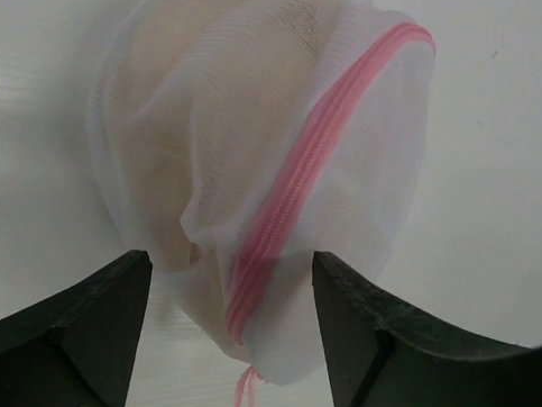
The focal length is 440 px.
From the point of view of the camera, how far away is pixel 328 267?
128 millimetres

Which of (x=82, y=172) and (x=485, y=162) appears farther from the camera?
(x=485, y=162)

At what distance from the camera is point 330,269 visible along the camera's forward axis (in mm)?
126

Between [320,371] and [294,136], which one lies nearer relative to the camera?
[294,136]

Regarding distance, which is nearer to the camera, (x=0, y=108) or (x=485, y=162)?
(x=0, y=108)

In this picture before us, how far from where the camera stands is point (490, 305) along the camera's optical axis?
1.216 feet

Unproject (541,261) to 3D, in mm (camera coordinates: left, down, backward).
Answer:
(-236, 51, -393)

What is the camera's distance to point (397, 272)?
12.40 inches

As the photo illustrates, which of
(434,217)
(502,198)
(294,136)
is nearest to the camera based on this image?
(294,136)

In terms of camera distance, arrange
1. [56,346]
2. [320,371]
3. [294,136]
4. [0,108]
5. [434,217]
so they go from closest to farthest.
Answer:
1. [56,346]
2. [294,136]
3. [0,108]
4. [320,371]
5. [434,217]

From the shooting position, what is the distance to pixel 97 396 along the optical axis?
98 mm

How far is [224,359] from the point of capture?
0.26 meters

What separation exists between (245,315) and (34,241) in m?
0.12

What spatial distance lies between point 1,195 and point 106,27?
92 mm

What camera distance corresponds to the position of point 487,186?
344 millimetres

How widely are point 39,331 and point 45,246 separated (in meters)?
0.14

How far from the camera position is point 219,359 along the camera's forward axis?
0.850 feet

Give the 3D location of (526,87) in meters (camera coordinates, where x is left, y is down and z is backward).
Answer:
(-0.196, -0.089, -0.347)

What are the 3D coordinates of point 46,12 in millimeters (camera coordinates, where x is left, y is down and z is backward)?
(100, -85, -190)

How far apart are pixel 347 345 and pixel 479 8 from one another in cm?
29.4

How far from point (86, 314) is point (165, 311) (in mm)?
151

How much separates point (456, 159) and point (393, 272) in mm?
94

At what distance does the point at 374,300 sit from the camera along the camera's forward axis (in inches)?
3.88
